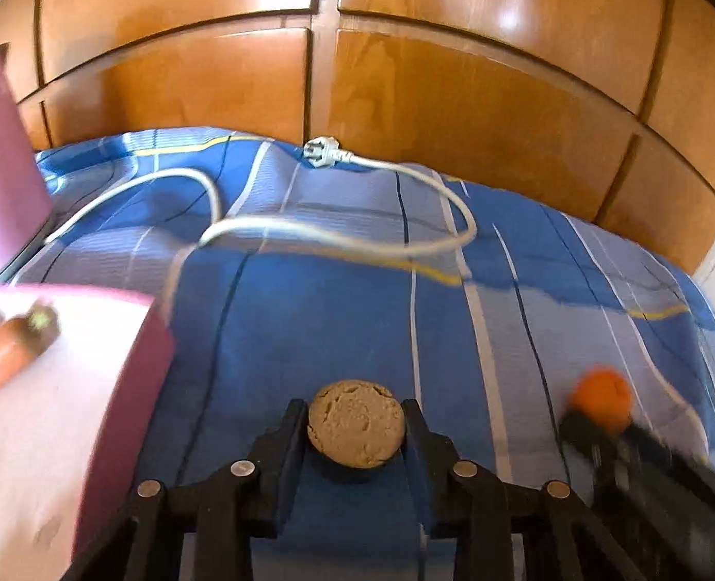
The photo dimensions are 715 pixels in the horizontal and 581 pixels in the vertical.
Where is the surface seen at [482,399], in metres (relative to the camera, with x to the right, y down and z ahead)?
(0.062, 0.052, 0.142)

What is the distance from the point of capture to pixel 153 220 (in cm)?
19.7

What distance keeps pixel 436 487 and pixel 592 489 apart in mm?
123

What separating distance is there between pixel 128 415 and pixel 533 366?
200mm

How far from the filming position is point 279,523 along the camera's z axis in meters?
0.057

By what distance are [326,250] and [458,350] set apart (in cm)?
9.5

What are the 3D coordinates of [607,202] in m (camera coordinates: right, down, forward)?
(0.344, -0.134, 0.326)

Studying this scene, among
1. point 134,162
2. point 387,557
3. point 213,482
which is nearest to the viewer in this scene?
point 213,482

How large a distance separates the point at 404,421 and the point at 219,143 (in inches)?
12.10

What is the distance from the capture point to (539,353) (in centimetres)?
16.6

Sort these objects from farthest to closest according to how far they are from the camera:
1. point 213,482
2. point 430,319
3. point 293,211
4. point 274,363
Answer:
point 293,211 → point 430,319 → point 274,363 → point 213,482

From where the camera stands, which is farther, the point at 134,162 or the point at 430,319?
the point at 134,162

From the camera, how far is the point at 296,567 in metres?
0.079

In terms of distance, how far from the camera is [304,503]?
0.098 m

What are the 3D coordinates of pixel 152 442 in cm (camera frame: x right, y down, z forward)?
(-8.6, 6.1, 10.1)

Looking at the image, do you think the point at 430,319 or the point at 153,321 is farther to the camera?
the point at 430,319

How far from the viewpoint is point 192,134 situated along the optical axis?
27.8 centimetres

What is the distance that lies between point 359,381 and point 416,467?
0.038 m

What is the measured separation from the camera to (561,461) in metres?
0.118

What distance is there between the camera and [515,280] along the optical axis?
0.205 m

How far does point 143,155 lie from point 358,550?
0.390 metres

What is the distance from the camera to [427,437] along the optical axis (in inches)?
3.37
